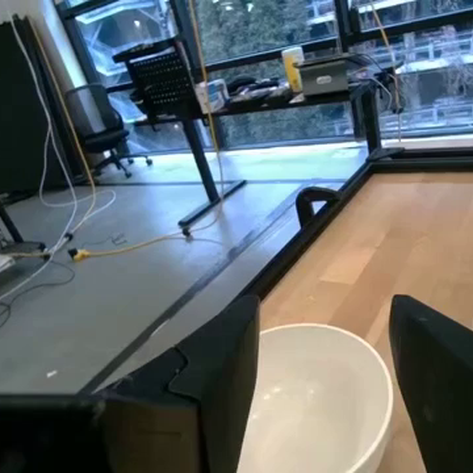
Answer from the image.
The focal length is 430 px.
- If the camera pans left, does the white bowl seen at (318, 421) leave the frame later or earlier than whatever is at the centre right now?
= earlier
- Cropping away the half of the image with the part of the white bowl seen at (318, 421), which half would be kept, right or left?
= left
